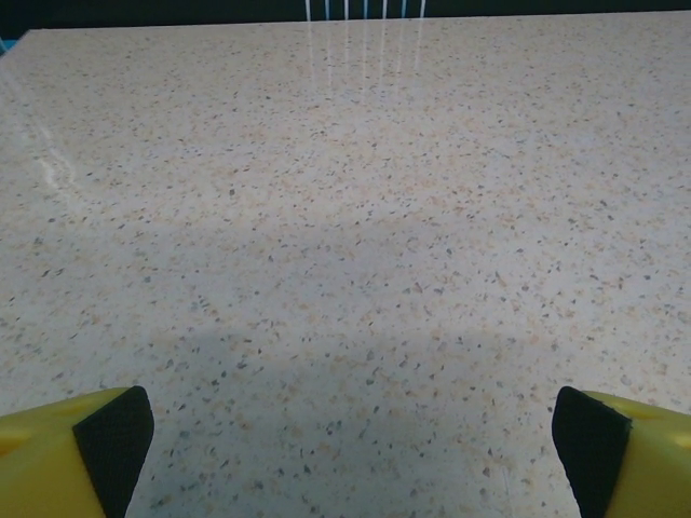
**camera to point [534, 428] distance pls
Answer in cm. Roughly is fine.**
16cm

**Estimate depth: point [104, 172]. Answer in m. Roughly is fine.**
0.26m

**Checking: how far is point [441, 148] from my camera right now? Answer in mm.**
269mm

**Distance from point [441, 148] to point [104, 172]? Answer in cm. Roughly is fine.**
21cm

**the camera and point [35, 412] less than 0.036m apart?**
no

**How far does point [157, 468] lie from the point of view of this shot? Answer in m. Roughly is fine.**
0.15m

